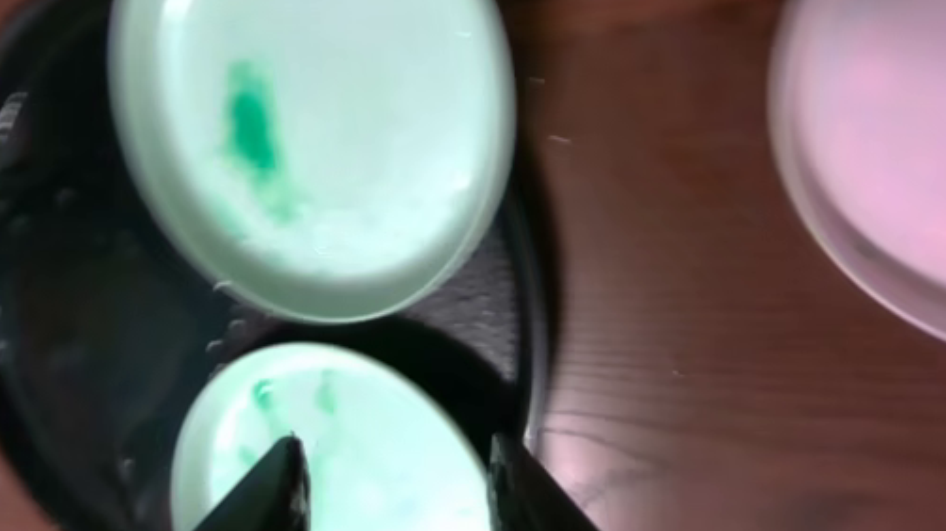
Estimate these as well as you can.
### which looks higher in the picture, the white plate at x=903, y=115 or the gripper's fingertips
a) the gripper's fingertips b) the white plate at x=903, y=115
b) the white plate at x=903, y=115

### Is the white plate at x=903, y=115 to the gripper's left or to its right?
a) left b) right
b) right

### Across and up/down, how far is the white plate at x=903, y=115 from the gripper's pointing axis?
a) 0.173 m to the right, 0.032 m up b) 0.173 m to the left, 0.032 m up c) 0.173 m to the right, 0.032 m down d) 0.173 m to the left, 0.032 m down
a) 0.173 m to the right, 0.032 m up

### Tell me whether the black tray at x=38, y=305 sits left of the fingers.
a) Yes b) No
a) Yes

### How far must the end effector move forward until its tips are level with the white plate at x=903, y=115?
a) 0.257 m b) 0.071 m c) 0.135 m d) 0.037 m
c) 0.135 m

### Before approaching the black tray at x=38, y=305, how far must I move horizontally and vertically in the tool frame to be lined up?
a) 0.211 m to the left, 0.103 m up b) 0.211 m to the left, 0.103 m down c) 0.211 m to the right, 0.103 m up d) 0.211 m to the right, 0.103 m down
b) 0.211 m to the left, 0.103 m down

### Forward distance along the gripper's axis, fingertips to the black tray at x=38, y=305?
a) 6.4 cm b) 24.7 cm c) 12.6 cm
b) 24.7 cm

